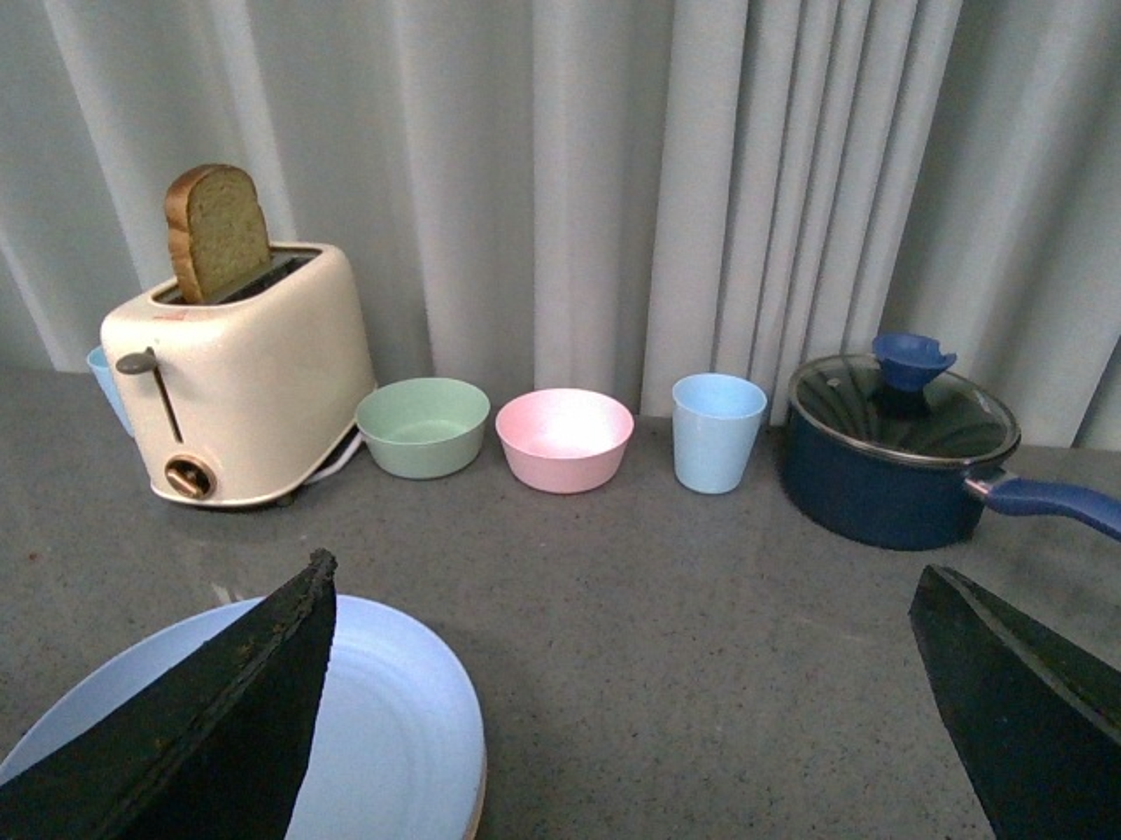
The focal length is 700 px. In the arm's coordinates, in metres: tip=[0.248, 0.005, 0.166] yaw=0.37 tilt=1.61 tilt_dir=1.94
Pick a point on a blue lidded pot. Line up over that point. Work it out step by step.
Blue lidded pot: at (901, 448)
Going straight down, the gripper lands: below the picture
Gap right in the picture ≈ 0.223 m
Gap up in the picture ≈ 0.339 m
Picture right, in the arm's axes = (cos(yaw), sin(yaw)) = (cos(0.37), sin(0.37)) = (0.932, 0.362)
Picture up, in the arm's axes = (-sin(yaw), cos(yaw)) = (-0.362, 0.932)
Move = gap right × picture right + gap up × picture up = 0.223 × (0.932, 0.362) + 0.339 × (-0.362, 0.932) = (0.085, 0.397) m
Goal = tip + move = (0.248, 0.005) + (0.085, 0.397) = (0.333, 0.402) m
Distance to move = √(0.085² + 0.397²) = 0.406 m
Lined up before the move (within 0.02 m)? 0.406 ≥ 0.02, so no
